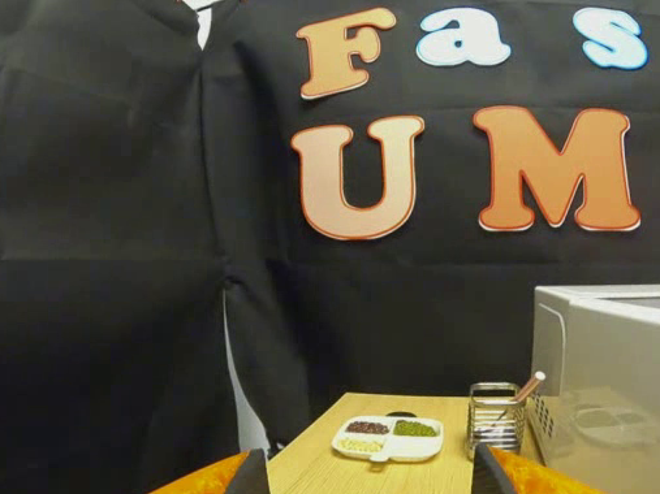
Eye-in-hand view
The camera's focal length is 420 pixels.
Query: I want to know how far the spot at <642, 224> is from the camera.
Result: 74.6 centimeters.
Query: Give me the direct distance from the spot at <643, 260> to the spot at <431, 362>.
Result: 56.8 centimeters.
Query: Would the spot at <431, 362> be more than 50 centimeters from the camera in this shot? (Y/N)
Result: Y.
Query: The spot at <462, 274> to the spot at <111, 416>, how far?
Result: 79.6 centimeters.
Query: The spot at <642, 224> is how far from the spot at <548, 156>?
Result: 28.2 centimeters.
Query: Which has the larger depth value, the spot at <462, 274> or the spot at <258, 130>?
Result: The spot at <258, 130>.
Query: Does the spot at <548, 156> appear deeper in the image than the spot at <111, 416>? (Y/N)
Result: Y.
